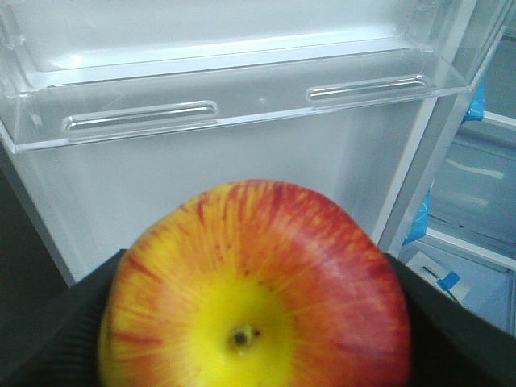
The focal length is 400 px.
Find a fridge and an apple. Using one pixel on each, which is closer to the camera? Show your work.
Fridge: pixel (139, 105), depth: about 23.9 cm
Apple: pixel (256, 286), depth: about 8.2 cm
Compare the depths: 8.2 < 23.9
Answer: apple
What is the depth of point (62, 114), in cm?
23.2
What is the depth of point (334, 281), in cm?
8.2
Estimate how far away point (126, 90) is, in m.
0.25
